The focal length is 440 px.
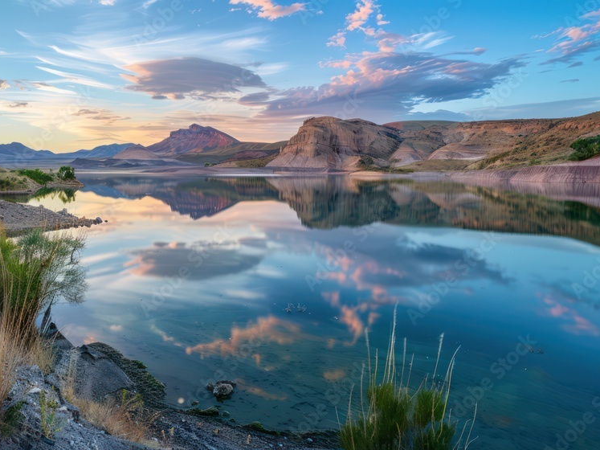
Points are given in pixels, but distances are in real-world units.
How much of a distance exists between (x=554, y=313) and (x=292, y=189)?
45513 mm

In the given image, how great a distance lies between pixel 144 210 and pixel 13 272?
2511 cm

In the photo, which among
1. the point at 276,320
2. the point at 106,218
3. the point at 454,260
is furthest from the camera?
the point at 106,218

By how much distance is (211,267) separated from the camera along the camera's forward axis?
551 inches

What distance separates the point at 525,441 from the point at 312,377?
292 centimetres

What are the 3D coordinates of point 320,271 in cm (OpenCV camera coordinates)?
(63, 145, 1383)

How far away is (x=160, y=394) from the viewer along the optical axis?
20.8 ft

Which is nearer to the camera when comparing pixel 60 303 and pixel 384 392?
pixel 384 392

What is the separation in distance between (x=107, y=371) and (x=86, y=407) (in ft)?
5.74

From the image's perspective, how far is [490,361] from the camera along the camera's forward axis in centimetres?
806

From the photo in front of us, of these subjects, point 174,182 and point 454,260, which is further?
point 174,182

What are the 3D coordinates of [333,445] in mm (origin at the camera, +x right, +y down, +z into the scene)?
(405, 2728, 5454)

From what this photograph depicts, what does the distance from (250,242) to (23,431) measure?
15.5 m

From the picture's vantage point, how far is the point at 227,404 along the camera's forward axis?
243 inches

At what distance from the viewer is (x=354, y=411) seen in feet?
19.8

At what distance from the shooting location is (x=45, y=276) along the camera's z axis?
6990mm

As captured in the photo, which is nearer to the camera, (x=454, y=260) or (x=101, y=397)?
(x=101, y=397)

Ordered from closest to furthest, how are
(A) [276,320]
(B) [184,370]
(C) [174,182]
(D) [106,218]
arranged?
(B) [184,370], (A) [276,320], (D) [106,218], (C) [174,182]

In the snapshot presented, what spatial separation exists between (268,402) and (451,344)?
4.19m

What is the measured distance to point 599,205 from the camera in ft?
109

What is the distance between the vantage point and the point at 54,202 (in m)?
32.5

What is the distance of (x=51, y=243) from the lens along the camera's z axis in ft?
28.1

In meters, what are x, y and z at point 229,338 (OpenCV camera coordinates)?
(-1.38, 2.21, 8.38)
